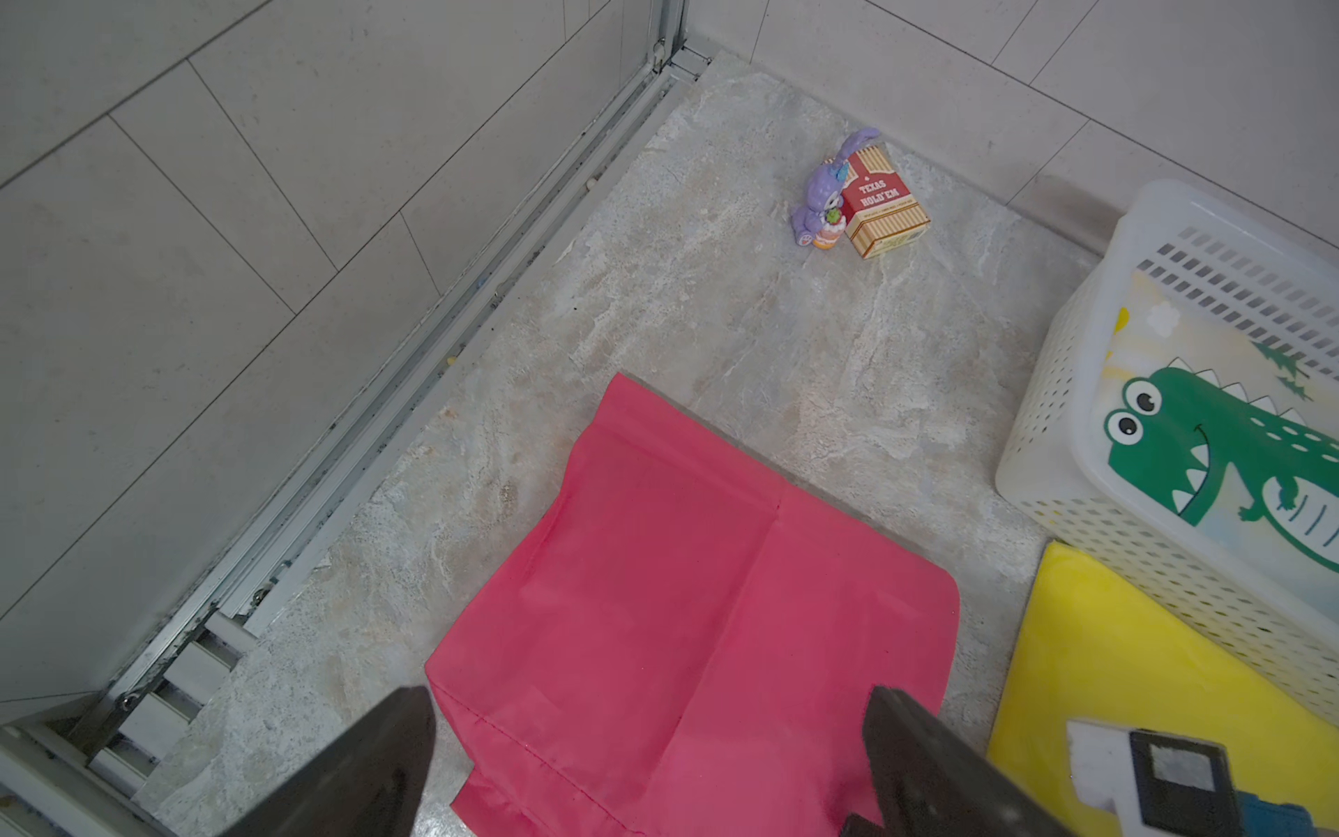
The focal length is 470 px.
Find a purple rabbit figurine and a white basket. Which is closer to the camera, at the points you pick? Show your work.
Purple rabbit figurine: pixel (816, 219), depth ≈ 39.7 cm
White basket: pixel (1206, 251), depth ≈ 35.0 cm
Compare the depths: 35.0 < 39.7
Closer: white basket
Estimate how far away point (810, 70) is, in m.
0.489
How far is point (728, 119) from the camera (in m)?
0.449
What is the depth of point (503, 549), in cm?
29.4
